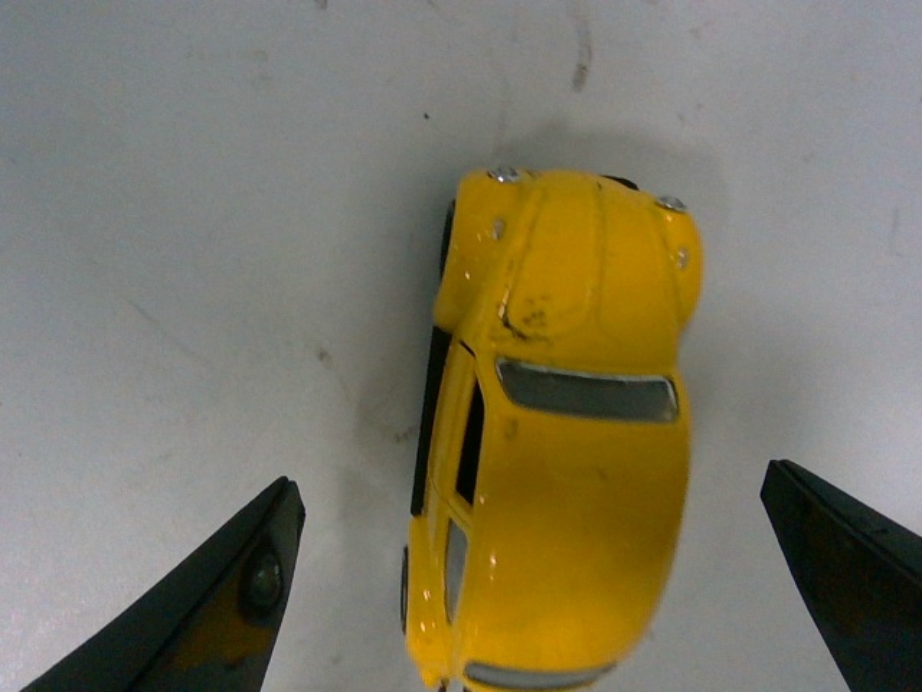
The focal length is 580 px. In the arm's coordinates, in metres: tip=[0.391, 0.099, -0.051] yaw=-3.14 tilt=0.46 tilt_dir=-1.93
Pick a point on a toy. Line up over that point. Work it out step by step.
Toy: at (549, 486)
Spot straight below the gripper: (506, 481)
Offset right in the image ≈ 0.001 m
Offset up in the image ≈ 0.006 m
Image right, in the arm's axes = (cos(yaw), sin(yaw)) = (cos(-3.14), sin(-3.14)) = (-1.000, -0.002)
Image up, in the arm's axes = (-sin(yaw), cos(yaw)) = (0.002, -1.000)
Move = offset right × image right + offset up × image up = 0.001 × (-1.000, -0.002) + 0.006 × (0.002, -1.000) = (-0.001, -0.006) m
Target = tip + move = (0.391, 0.099) + (-0.001, -0.006) = (0.390, 0.093) m
Distance to move = √((-0.001)² + (-0.006)²) = 0.006 m
Already lined up (within 0.02 m)? 0.006 < 0.02, so yes
